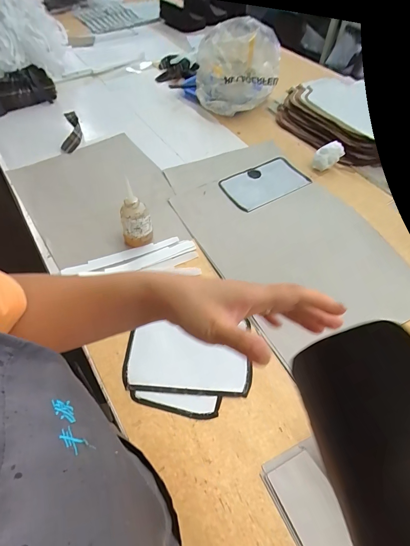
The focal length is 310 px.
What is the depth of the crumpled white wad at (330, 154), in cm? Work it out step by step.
Edge pixels: (312, 168), (341, 144)
True span ≈ 10.0 cm
Apparent span = sqrt((341 - 312)^2 + (168 - 144)^2) = 38 px
Depth = focal length * true span / apparent span = 310 * 10.0 / 38 = 81.6 cm
